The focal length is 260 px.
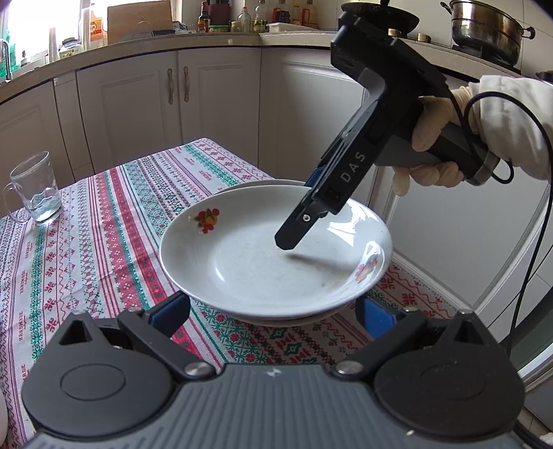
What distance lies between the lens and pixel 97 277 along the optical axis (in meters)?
0.223

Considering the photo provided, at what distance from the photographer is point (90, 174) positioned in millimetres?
765

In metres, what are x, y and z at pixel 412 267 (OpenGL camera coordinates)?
(0.464, -0.119, -0.763)

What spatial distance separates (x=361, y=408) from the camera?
45 millimetres

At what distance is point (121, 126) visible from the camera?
76.1cm

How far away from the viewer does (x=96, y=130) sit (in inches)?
27.66

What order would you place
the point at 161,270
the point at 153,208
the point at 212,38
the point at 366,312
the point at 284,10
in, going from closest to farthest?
the point at 366,312 < the point at 161,270 < the point at 153,208 < the point at 212,38 < the point at 284,10

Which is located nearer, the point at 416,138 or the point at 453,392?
the point at 453,392

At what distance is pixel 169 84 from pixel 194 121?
19.3 cm

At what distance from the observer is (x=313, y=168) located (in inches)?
38.00

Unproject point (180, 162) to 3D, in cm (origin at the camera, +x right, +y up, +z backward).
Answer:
(-16.8, 12.6, -43.4)

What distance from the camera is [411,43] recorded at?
428 millimetres

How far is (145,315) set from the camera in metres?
0.093

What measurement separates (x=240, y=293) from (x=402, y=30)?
3.387 feet

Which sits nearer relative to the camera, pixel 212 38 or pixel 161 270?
pixel 161 270

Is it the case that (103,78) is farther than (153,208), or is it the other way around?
(103,78)

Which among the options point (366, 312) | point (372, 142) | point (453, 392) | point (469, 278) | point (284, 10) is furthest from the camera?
point (284, 10)

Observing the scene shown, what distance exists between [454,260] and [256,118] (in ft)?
3.247

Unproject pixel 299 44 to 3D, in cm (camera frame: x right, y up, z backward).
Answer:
(8.8, 63.7, -70.3)

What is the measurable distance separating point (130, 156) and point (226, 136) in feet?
1.397

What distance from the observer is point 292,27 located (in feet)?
3.065

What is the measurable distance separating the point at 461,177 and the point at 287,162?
3.129 ft

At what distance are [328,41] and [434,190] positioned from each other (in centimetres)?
54.2
